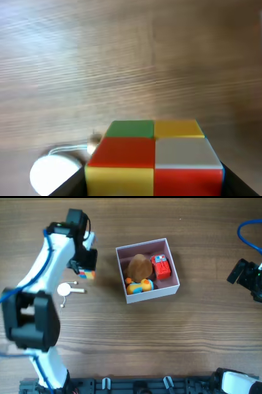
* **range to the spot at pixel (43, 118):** 7.3 in
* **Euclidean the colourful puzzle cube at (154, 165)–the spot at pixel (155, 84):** 4.1 in
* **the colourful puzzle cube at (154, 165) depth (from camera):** 2.7 in
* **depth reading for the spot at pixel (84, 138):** 7.4 in
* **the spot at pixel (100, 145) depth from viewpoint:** 3.3 in
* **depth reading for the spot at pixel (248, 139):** 6.9 in
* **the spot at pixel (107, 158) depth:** 3.0 in
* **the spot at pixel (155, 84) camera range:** 6.6 in
